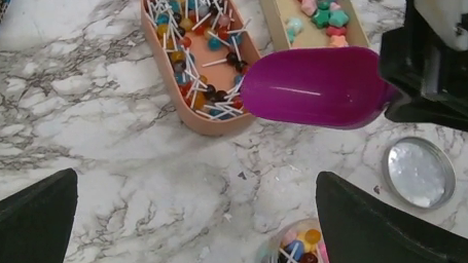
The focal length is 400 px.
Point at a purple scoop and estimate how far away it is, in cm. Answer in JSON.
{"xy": [332, 88], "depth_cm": 28.9}
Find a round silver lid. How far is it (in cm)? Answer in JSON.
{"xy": [420, 174], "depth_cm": 46.1}
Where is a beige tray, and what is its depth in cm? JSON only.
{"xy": [276, 11], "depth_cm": 47.1}
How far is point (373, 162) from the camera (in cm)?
45.6
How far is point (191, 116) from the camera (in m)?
0.400
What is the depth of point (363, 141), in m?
0.465
